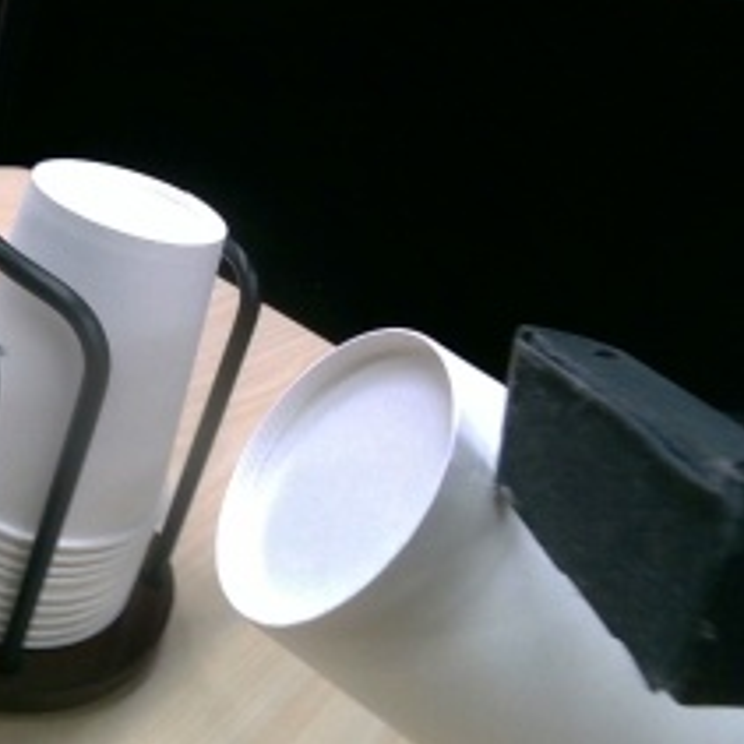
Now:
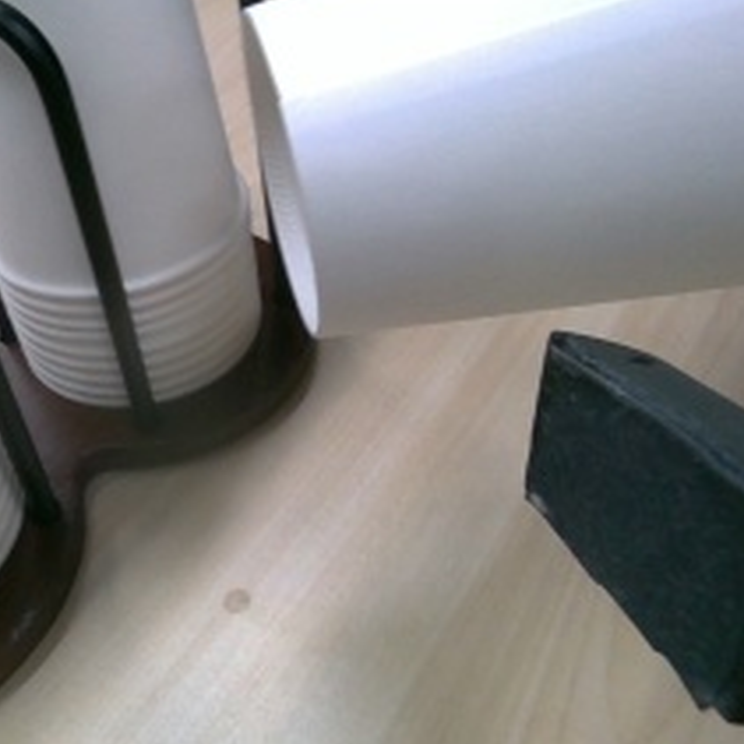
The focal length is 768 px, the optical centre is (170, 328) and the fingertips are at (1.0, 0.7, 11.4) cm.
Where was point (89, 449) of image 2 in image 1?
out of view
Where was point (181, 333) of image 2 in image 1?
[72, 594]
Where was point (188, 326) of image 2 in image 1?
[79, 589]
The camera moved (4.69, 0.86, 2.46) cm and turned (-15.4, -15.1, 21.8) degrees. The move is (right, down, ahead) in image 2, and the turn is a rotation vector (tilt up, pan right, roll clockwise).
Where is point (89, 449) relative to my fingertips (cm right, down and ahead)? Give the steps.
Same point in image 1: out of view, so can't triangulate
Depth by eye ≈ 21.4 cm
Right of the camera = (x - centre x) × depth / focal length = (89 - 170) × 21.4 / 768 = -2.3 cm
Down from the camera = (y - centre y) × depth / focal length = (449 - 328) × 21.4 / 768 = 3.4 cm
From the fingertips = (right, down, depth) - fingertips = (-2.3, 3.4, 21.4) - (1.0, 0.7, 11.4) = (-3.3, 2.7, 10.0) cm
Between the fingers? no
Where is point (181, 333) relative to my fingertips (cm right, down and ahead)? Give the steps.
Same point in image 1: (72, 594)
Lens distortion: small
Corrected for the turn = (72, 594) rotated by (15.4, 15.1, -21.8) degrees = (336, 362)
Parallax in x = 336 - 181 = 155 px
Pixels from centre = 336 - 170 = 166 px
Depth = (focal length × move right - pixels from centre × move ahead) / parallax = (768 × 4.69 - 166 × 2.46) / 155 = (3601.92 - 408.36) / 155 = 3193.56 / 155 = 20.6 cm
Right of the camera = (x - centre x) × depth / focal length = (181 - 170) × 20.6 / 768 = 0.3 cm
Down from the camera = (y - centre y) × depth / focal length = (333 - 328) × 20.6 / 768 = 0.1 cm
From the fingertips = (right, down, depth) - fingertips = (0.3, 0.1, 20.6) - (1.0, 0.7, 11.4) = (-0.7, -0.6, 9.2) cm
Between the fingers? no
